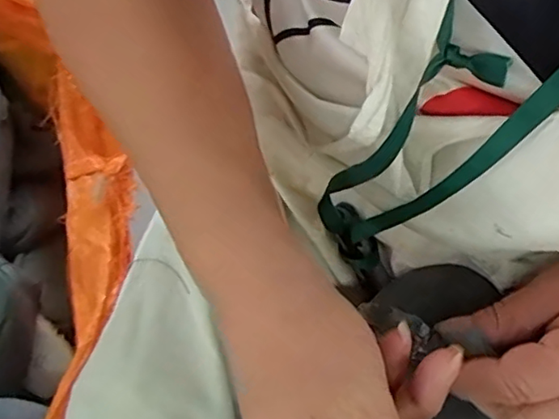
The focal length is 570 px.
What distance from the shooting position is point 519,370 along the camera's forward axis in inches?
9.42

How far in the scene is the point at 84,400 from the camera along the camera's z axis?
0.317 metres

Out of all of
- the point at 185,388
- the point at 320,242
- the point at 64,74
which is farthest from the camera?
the point at 64,74

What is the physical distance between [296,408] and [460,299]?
14.6 cm

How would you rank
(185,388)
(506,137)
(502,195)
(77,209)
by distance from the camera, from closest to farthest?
(506,137), (502,195), (185,388), (77,209)

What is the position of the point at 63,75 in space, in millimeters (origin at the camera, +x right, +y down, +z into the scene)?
(-216, -136, 614)

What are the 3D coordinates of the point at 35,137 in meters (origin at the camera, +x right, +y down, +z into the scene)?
(-0.284, -0.086, 0.721)

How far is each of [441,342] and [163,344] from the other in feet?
0.487

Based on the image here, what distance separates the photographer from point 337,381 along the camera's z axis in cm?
20.3

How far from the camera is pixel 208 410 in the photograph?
11.91 inches

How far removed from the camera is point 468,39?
191 mm

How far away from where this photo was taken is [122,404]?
0.309 metres

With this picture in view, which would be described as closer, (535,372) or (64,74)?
(535,372)

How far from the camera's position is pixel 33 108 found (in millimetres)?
741

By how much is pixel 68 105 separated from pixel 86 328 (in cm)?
24.1

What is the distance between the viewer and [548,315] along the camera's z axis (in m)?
0.258

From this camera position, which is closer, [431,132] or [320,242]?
[431,132]

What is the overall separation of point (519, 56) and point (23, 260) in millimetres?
620

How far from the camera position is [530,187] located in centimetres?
21.9

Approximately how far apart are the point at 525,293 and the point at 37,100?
2.351 ft

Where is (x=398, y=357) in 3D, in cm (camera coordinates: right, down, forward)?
(5.1, 6.3, 24.0)

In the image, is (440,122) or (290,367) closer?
(290,367)

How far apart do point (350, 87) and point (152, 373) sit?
0.181m
